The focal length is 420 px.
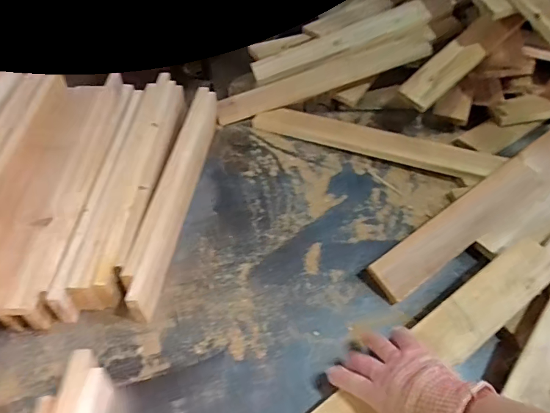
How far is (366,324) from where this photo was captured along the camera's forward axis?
0.625 m

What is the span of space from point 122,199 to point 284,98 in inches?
17.98

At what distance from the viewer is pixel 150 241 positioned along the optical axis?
0.655 metres

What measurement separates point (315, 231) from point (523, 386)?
1.241 ft

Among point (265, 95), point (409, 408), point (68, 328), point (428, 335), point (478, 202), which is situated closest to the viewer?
point (409, 408)

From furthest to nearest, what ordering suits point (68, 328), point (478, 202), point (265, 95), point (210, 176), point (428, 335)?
point (265, 95) → point (210, 176) → point (478, 202) → point (68, 328) → point (428, 335)

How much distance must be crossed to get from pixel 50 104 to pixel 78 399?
0.590 metres

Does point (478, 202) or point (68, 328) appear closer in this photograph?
point (68, 328)

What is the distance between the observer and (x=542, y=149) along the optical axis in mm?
811

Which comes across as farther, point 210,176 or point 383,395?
point 210,176

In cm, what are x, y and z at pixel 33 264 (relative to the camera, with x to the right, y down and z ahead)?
(-34.7, 8.4, 61.0)

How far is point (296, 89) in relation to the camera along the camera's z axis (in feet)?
3.261

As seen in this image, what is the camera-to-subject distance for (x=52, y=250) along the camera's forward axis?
0.632 meters

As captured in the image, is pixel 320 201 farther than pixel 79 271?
Yes

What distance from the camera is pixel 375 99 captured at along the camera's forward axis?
108.6cm

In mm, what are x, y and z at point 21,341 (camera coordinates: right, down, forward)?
(-368, 195, 614)

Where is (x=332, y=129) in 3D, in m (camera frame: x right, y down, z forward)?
(0.127, -0.170, 0.938)

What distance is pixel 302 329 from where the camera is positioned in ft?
2.070

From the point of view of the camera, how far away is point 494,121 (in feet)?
3.178

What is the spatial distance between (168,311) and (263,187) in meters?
0.306

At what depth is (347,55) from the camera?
1021 millimetres

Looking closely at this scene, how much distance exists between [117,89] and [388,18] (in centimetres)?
68.6

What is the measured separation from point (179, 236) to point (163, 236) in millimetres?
57
